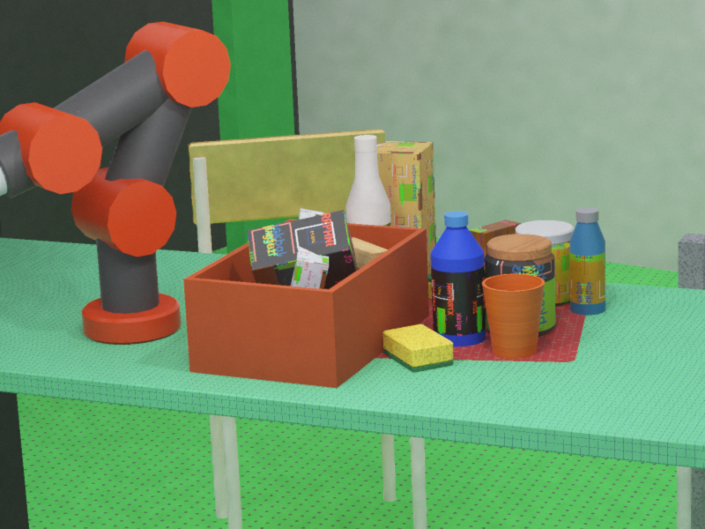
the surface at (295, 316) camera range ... 2.3 metres.
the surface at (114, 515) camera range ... 4.3 metres.
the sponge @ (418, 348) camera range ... 2.3 metres.
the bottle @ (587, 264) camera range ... 2.5 metres.
